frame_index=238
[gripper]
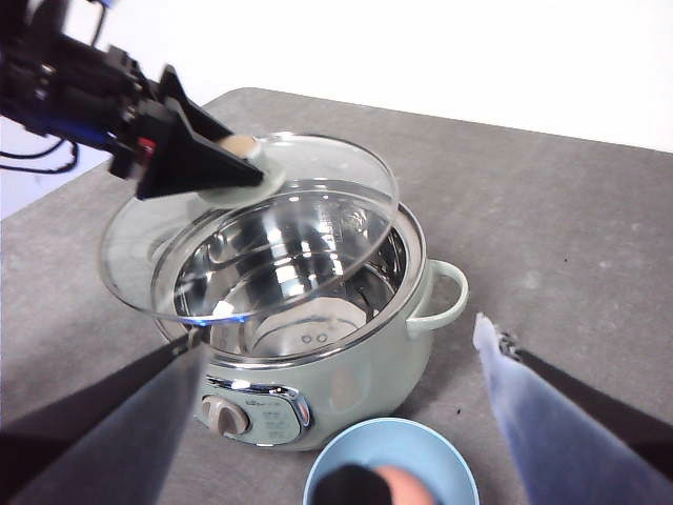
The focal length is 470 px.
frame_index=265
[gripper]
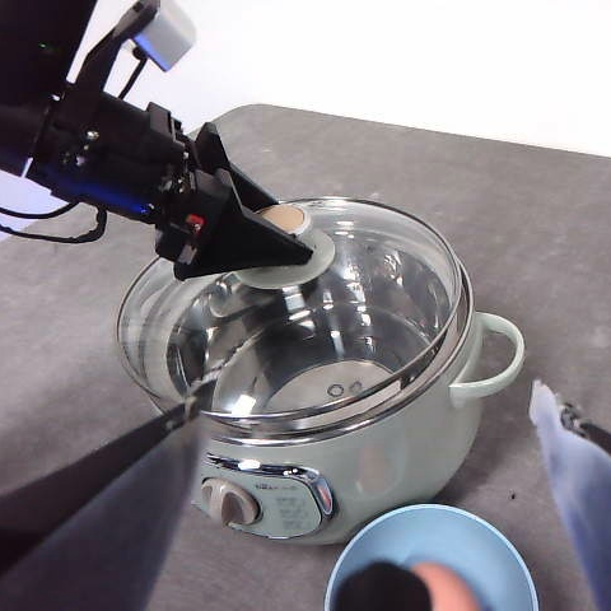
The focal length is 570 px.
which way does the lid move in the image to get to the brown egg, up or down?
down
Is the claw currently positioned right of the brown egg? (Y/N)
N
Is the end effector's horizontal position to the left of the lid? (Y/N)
N
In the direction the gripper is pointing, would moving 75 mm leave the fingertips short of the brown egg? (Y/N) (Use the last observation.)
Y
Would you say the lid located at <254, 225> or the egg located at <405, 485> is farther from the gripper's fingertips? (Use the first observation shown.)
lid
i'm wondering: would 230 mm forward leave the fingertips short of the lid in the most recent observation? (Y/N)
Y
